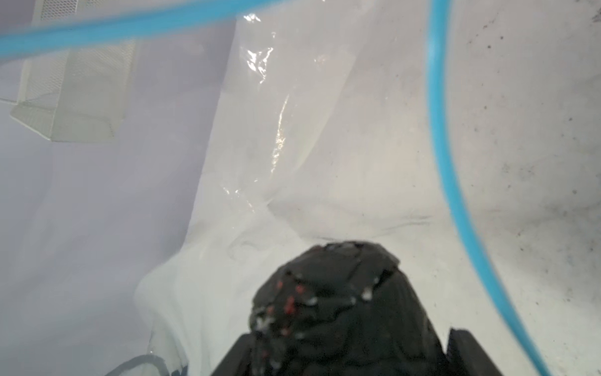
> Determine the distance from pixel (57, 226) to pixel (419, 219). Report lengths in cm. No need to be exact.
around 58 cm
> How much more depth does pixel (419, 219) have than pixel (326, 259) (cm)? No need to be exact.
around 12 cm
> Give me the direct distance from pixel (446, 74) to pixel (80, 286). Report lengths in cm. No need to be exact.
around 67 cm
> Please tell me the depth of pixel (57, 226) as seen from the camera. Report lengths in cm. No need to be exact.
around 58 cm
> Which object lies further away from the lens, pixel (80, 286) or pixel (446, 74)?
pixel (80, 286)
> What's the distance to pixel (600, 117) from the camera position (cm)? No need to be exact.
around 12 cm
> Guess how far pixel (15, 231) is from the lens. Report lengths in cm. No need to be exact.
around 56 cm
